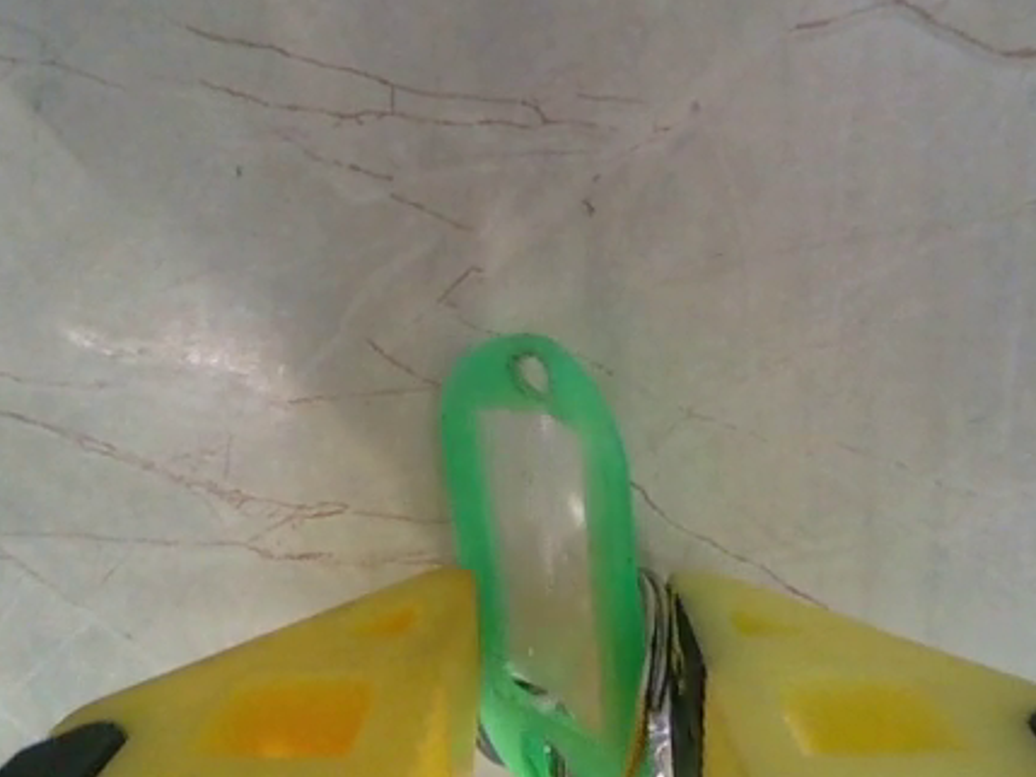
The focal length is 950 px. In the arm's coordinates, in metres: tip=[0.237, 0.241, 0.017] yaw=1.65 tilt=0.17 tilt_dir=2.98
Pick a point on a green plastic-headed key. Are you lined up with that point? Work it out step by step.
Green plastic-headed key: pixel (539, 491)
Where the gripper would land: (571, 621)
Gap right in the image ≈ -0.003 m
Gap up in the image ≈ 0.015 m
Image right, in the arm's axes = (cos(yaw), sin(yaw)) = (cos(1.65), sin(1.65)) = (-0.079, 0.997)
Image up, in the arm's axes = (-sin(yaw), cos(yaw)) = (-0.997, -0.079)
Move = gap right * image right + gap up * image up = -0.003 * (-0.079, 0.997) + 0.015 * (-0.997, -0.079) = (-0.015, -0.004) m
Target = tip + move = (0.237, 0.241) + (-0.015, -0.004) = (0.222, 0.237) m
Distance to move = sqrt((-0.015)^2 + (-0.004)^2) = 0.016 m
Lined up (within 0.02 m)? 0.016 < 0.02, so yes
